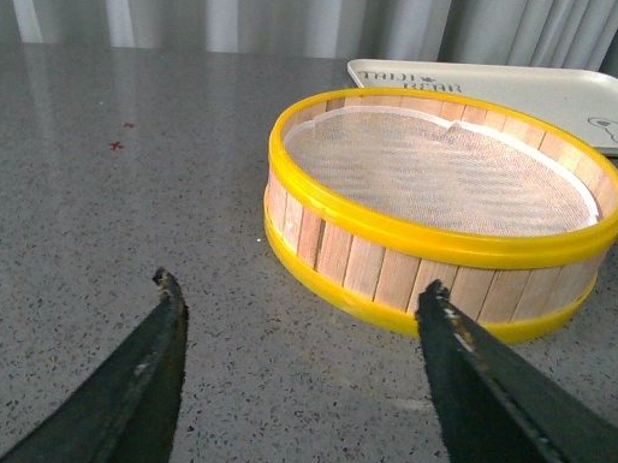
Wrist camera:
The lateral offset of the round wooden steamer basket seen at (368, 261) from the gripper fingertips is 0.05 meters to the right.
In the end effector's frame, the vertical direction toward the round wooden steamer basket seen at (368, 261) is down.
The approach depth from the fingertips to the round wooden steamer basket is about 0.12 meters.
